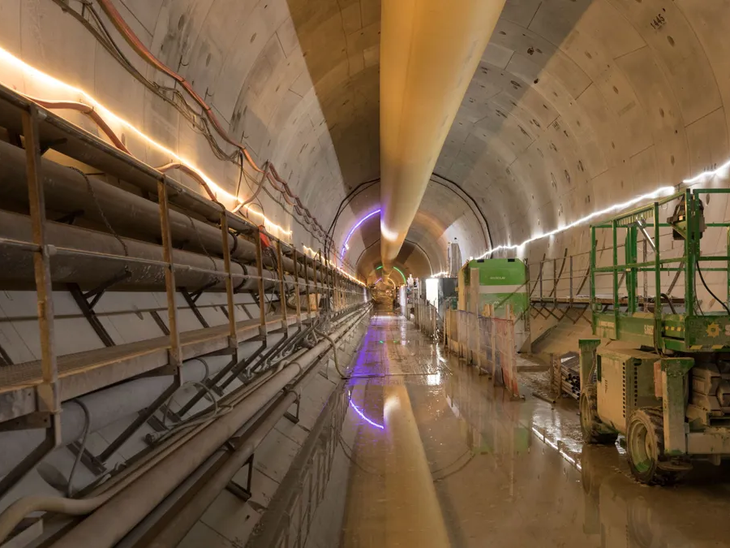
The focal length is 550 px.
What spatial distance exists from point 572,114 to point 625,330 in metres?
6.45

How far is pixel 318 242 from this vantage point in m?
16.8

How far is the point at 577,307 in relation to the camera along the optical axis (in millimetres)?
13245

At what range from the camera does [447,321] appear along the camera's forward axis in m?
16.3

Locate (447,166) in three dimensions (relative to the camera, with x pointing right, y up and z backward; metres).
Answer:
(2.81, 3.63, -18.62)

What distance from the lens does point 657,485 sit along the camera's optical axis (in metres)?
4.77

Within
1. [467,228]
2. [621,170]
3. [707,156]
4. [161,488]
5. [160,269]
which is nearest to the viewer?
[161,488]

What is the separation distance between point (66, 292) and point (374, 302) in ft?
172

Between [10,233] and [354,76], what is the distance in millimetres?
9163

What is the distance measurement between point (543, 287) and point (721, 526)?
38.9 feet

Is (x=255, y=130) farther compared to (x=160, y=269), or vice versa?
(x=255, y=130)

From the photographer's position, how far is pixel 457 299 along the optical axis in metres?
16.2

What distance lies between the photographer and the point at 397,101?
7698 millimetres

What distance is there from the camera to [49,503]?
1.76 metres

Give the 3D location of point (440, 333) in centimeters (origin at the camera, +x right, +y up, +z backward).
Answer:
(266, -206, -1916)

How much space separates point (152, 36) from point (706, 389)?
558 cm

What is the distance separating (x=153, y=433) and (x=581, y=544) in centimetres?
299

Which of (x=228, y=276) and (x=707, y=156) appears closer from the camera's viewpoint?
(x=228, y=276)

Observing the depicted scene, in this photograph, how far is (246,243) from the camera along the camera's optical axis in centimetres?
628

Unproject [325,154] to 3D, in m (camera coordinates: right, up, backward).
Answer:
(-0.92, 2.85, -13.36)

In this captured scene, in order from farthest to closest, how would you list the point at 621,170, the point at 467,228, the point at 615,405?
the point at 467,228 > the point at 621,170 > the point at 615,405

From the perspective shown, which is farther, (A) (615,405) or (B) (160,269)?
(A) (615,405)

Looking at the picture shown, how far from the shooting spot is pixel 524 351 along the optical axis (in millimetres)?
14702
